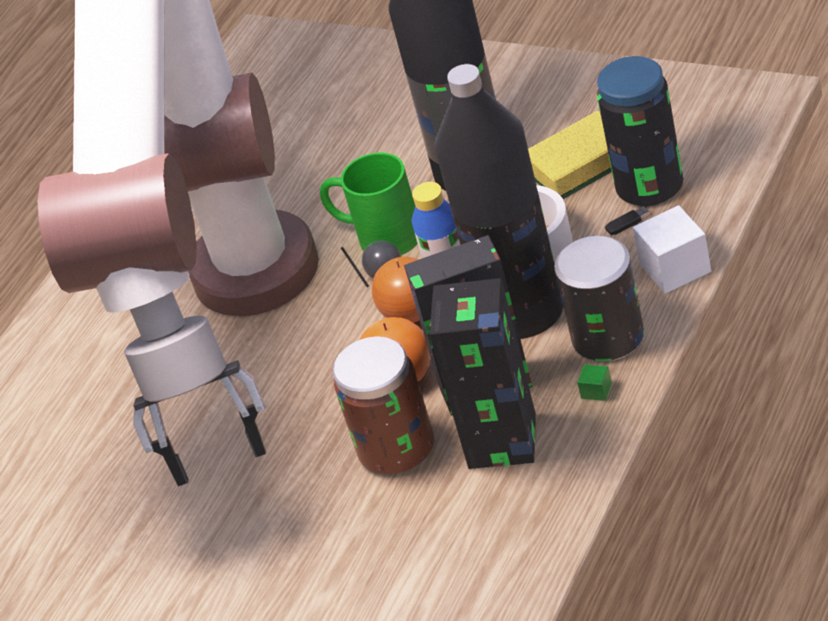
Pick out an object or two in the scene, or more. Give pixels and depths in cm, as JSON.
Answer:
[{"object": "bottle", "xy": [498, 196], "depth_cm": 214.1}, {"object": "jar", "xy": [383, 405], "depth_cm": 210.1}]

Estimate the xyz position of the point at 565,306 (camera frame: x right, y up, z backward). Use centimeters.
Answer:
(14.9, 0.4, -219.4)

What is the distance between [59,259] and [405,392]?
0.356 metres

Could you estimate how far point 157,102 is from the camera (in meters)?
2.035

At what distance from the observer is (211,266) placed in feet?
7.880

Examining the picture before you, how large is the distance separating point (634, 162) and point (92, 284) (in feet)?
2.058

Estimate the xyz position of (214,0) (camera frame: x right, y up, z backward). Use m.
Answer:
(-0.356, 0.553, -3.968)

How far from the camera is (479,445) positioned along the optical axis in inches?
83.89

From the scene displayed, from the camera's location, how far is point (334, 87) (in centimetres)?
264.7

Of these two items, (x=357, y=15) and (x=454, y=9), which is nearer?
(x=454, y=9)

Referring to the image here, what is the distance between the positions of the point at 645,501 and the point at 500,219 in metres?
0.851

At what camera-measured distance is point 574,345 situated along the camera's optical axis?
2.229 m

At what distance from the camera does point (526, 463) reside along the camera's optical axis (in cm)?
214.5

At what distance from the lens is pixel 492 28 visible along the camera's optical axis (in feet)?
12.238

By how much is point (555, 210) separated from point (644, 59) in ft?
0.601

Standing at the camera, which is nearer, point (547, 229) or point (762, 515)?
point (547, 229)

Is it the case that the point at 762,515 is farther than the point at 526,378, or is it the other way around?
the point at 762,515

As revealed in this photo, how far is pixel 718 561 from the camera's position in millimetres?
2814
